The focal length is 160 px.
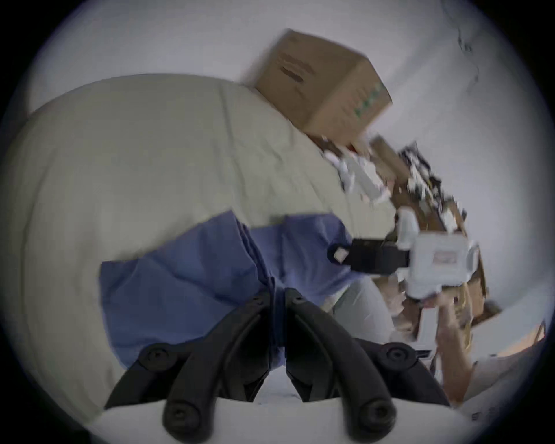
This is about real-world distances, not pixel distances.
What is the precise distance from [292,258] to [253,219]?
9.6 centimetres

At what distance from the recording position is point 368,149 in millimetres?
1260

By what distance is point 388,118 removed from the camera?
1661 millimetres

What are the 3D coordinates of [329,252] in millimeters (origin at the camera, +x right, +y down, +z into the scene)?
(84, 48, 253)

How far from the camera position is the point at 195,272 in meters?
0.18

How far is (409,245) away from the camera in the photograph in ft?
0.53

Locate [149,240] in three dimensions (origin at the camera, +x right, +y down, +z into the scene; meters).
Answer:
(-0.174, 0.025, 0.178)

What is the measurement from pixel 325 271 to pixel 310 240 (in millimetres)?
61

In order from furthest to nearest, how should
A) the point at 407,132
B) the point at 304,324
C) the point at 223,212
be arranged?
the point at 407,132 > the point at 223,212 > the point at 304,324

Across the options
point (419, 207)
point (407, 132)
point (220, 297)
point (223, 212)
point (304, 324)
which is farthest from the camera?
point (407, 132)

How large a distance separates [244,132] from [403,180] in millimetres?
1619

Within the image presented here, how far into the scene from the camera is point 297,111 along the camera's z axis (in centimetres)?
68.3

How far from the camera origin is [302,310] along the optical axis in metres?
0.08

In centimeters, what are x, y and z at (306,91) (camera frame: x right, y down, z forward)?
(13.9, -62.6, 61.7)

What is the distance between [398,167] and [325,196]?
1409mm

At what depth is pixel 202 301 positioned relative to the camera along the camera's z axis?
0.538 feet

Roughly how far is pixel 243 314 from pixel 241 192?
25.7 cm

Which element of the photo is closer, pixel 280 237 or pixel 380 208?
pixel 280 237

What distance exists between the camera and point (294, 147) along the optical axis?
1.768 feet

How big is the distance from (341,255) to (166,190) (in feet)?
0.99

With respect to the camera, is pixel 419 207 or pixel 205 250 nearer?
pixel 205 250

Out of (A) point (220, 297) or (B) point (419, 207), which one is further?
(B) point (419, 207)

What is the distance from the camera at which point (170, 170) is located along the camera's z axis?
24.8 centimetres
